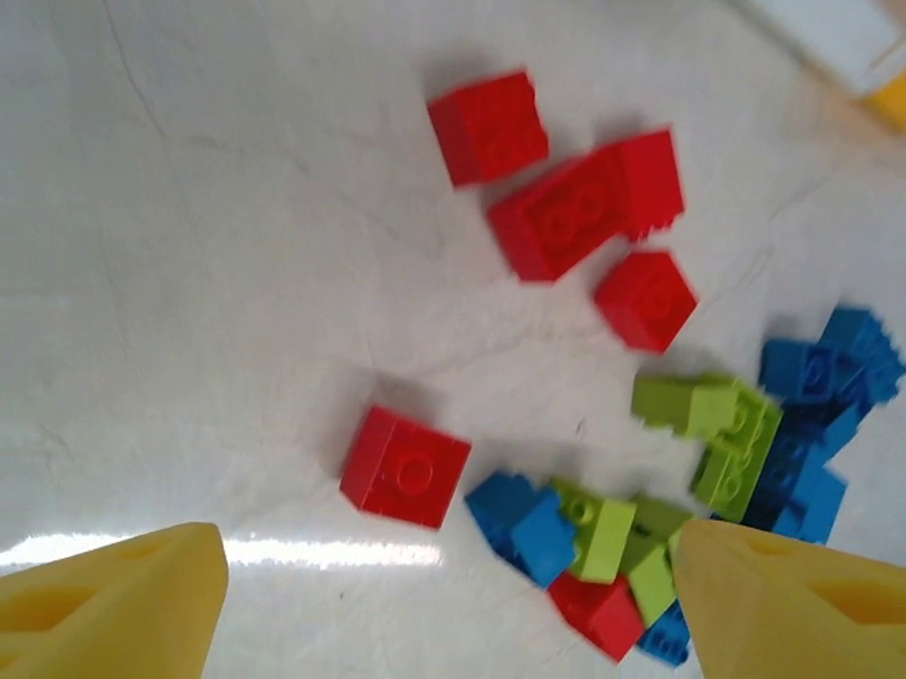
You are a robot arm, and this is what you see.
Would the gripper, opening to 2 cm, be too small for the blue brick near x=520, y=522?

Yes

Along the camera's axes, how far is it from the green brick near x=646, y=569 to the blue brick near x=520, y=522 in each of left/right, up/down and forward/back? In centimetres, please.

Left 5.7 cm / up 3.1 cm / back 3.3 cm

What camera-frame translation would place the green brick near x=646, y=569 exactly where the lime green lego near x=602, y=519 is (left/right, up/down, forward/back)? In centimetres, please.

Left 2.3 cm / up 2.6 cm / back 1.6 cm

